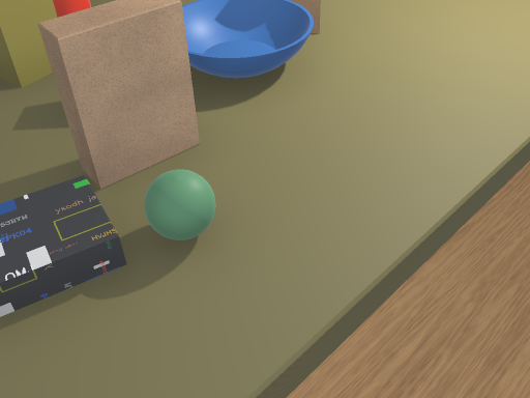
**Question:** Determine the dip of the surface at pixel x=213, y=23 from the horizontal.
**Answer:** around 48°

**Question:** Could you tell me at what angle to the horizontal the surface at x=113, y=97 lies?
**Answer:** around 90°

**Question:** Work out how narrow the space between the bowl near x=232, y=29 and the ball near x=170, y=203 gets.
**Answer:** around 13.3 centimetres

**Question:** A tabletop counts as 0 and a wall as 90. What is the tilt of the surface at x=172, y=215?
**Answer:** around 65°

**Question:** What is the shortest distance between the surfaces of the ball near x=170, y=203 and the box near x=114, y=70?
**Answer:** around 4.8 centimetres

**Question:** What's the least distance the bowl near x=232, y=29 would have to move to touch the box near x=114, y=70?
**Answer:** around 4.8 centimetres

